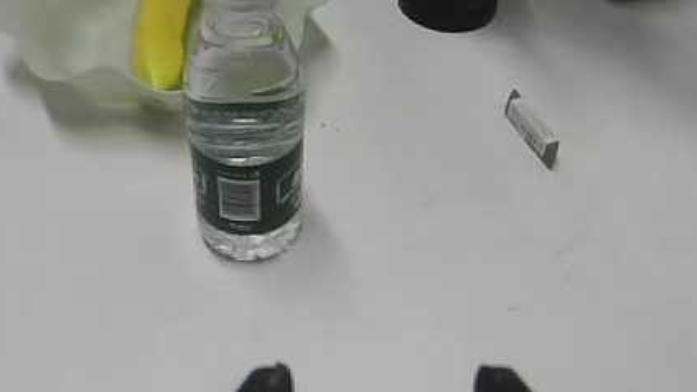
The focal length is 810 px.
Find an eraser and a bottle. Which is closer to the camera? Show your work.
Eraser: pixel (521, 112), depth ≈ 53.6 cm
Bottle: pixel (243, 89), depth ≈ 36.8 cm
Compare the depths: 36.8 < 53.6
Answer: bottle
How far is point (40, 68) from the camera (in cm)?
49.5
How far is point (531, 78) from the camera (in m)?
0.583
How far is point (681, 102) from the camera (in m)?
0.576
